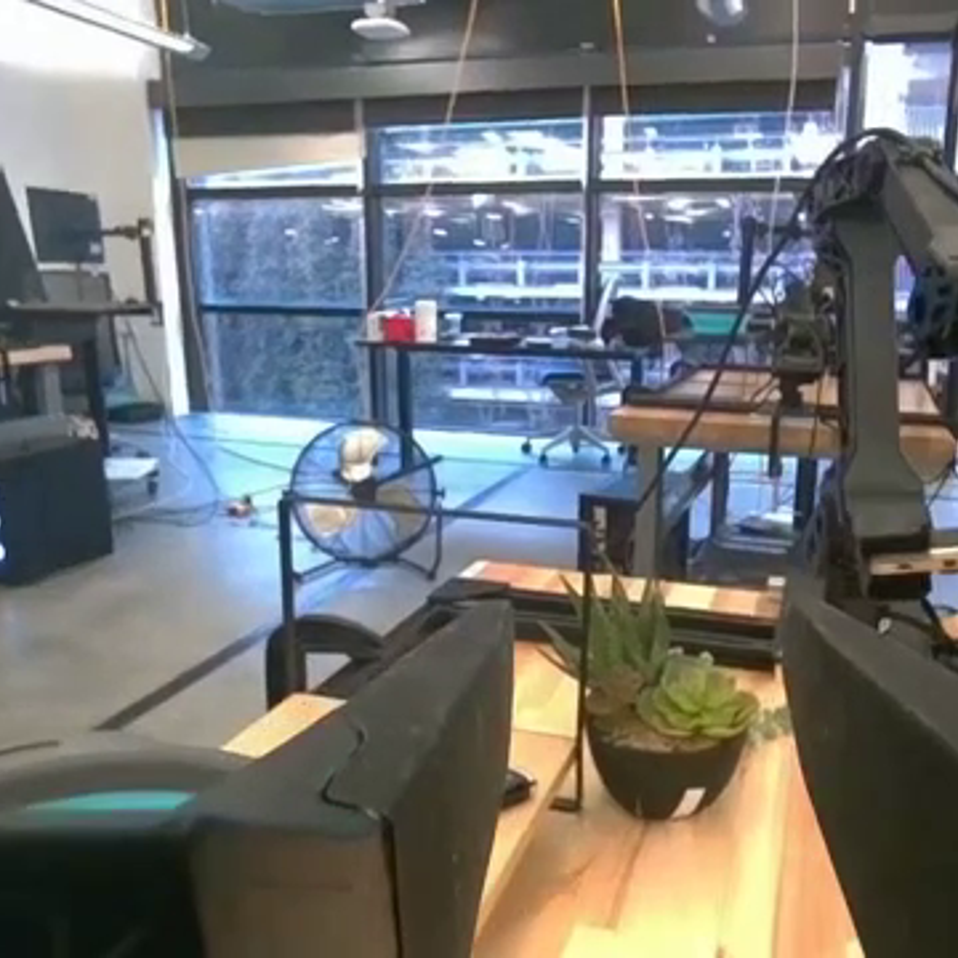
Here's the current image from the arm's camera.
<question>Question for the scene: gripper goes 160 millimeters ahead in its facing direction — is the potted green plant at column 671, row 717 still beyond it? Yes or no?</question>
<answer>Yes</answer>
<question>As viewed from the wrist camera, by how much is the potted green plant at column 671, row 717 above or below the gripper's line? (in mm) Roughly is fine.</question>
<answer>244 millimeters down</answer>
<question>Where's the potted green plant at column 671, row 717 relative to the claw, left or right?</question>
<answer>Right</answer>
